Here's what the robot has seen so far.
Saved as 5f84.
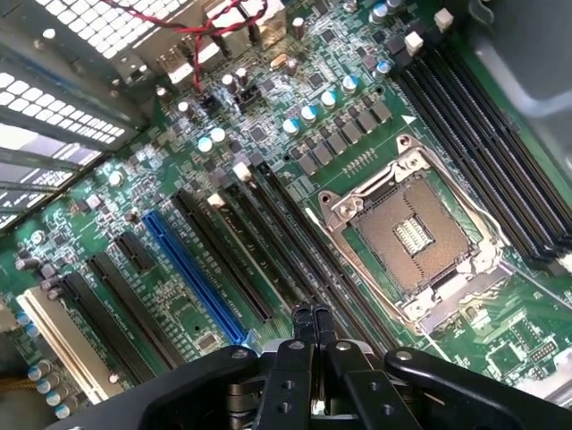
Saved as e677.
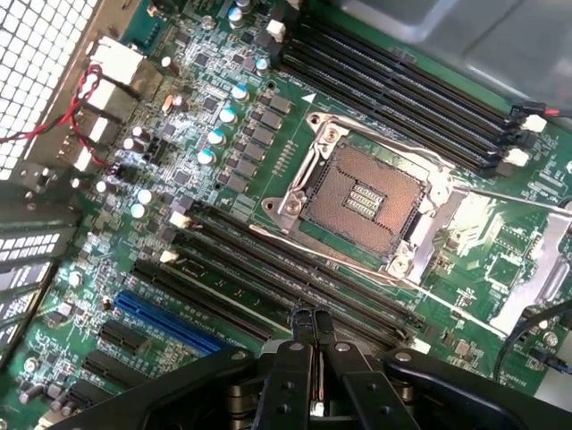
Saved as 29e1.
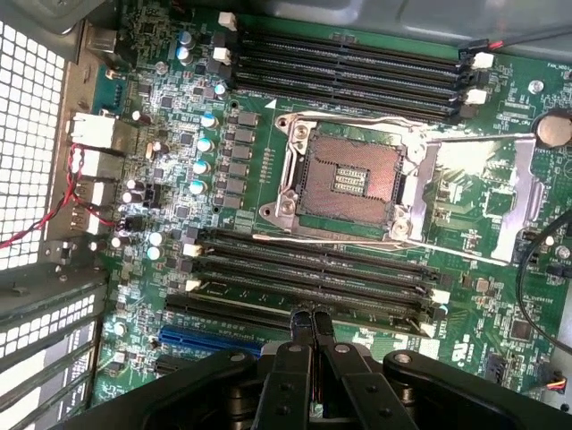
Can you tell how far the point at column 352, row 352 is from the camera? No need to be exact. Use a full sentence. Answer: The point at column 352, row 352 is at a depth of 0.11 m.
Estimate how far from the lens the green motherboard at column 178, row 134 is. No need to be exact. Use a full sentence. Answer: The distance from the camera to the green motherboard at column 178, row 134 is 0.22 m.
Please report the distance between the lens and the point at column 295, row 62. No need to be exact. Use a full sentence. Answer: The estimated depth of the point at column 295, row 62 from the camera is 0.21 m.
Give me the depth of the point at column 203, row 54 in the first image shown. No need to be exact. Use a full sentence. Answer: The distance from the camera to the point at column 203, row 54 in the first image shown is 0.19 m.
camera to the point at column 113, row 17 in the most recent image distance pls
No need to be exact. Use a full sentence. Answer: The scene depth at the point at column 113, row 17 in the most recent image is 0.22 m.
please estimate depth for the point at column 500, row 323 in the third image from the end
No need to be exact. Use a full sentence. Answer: The picture puts the point at column 500, row 323 in the third image from the end at a depth of 0.20 m.
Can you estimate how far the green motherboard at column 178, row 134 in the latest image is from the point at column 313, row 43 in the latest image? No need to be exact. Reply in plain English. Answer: Straight-line distance, the point at column 313, row 43 in the latest image to the green motherboard at column 178, row 134 in the latest image: 0.10 m.
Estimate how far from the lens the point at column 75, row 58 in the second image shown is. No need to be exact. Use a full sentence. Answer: The point at column 75, row 58 in the second image shown appears at a camera distance of 0.17 m.
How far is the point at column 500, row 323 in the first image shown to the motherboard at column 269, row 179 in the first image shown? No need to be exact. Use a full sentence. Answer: The point at column 500, row 323 in the first image shown and the motherboard at column 269, row 179 in the first image shown sit about 0.16 m from each other.
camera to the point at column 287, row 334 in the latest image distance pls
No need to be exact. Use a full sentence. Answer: The point at column 287, row 334 in the latest image is at a depth of 0.22 m.
